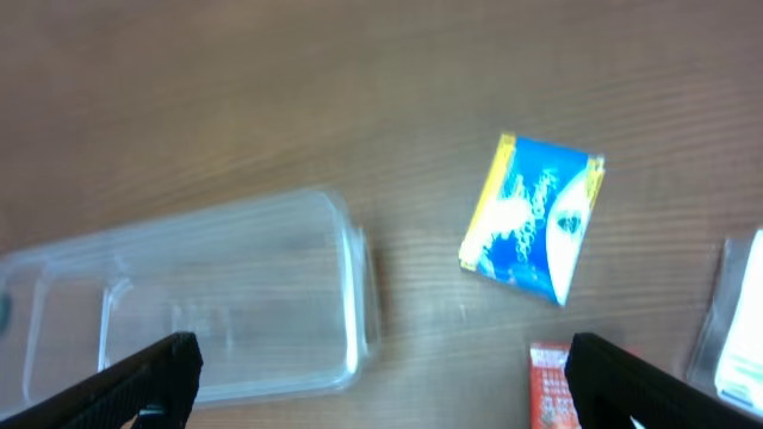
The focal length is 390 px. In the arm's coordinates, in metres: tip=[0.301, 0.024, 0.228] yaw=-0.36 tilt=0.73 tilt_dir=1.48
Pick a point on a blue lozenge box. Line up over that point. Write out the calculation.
Blue lozenge box: at (522, 240)
Where the gripper would land: (446, 331)
Gap right in the picture ≈ 0.063 m
Gap up in the picture ≈ 0.069 m
Picture right, in the arm's axes = (cos(yaw), sin(yaw)) = (cos(-0.36), sin(-0.36)) = (0.936, -0.352)
Picture up, in the arm's axes = (-sin(yaw), cos(yaw)) = (0.352, 0.936)
Move = gap right · picture right + gap up · picture up = 0.063 · (0.936, -0.352) + 0.069 · (0.352, 0.936) = (0.083, 0.042) m
Target = tip + move = (0.301, 0.024) + (0.083, 0.042) = (0.384, 0.066) m
Distance to move = √(0.083² + 0.042²) = 0.093 m
Lined up to begin with (within 0.02 m)? 0.093 ≥ 0.02, so no
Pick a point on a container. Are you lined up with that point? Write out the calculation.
Container: at (244, 273)
Where the gripper would land: (446, 331)
Gap right in the picture ≈ -0.195 m
Gap up in the picture ≈ 0.052 m
Picture right, in the arm's axes = (cos(yaw), sin(yaw)) = (cos(-0.36), sin(-0.36)) = (0.936, -0.352)
Picture up, in the arm's axes = (-sin(yaw), cos(yaw)) = (0.352, 0.936)
Move = gap right · picture right + gap up · picture up = -0.195 · (0.936, -0.352) + 0.052 · (0.352, 0.936) = (-0.164, 0.117) m
Target = tip + move = (0.301, 0.024) + (-0.164, 0.117) = (0.137, 0.141) m
Distance to move = √((-0.164)² + 0.117²) = 0.201 m
Lined up (within 0.02 m)? 0.201 ≥ 0.02, so no
